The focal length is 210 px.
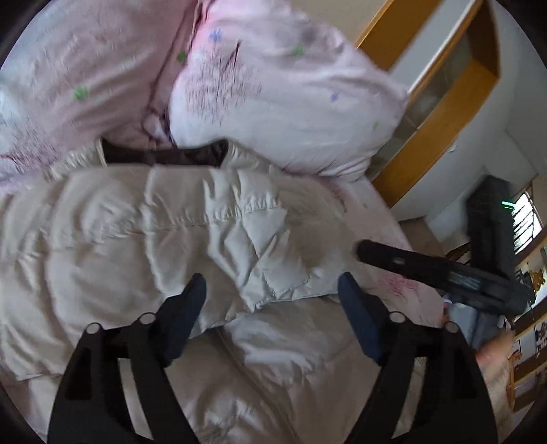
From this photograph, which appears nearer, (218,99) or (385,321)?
(385,321)

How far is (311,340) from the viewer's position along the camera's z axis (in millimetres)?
178

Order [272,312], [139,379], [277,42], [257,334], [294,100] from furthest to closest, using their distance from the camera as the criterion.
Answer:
1. [294,100]
2. [277,42]
3. [272,312]
4. [257,334]
5. [139,379]

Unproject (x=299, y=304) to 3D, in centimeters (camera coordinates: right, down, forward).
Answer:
(3.0, 8.9, 21.3)

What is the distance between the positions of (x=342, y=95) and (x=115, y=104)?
0.364m

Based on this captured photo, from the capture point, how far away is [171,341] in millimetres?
63

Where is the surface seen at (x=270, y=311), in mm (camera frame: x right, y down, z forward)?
(-1, 89, 198)

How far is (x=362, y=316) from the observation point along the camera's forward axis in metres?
0.082

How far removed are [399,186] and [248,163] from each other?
5.317ft

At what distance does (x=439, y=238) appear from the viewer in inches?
116.46

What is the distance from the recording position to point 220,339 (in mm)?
170

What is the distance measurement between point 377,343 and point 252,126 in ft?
1.046

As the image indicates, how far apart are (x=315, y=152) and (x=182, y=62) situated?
28.9cm

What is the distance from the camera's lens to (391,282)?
1.251 ft

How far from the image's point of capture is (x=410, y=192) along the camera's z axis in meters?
1.457

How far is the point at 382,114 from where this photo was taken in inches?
14.12

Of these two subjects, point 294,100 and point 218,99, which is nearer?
point 218,99
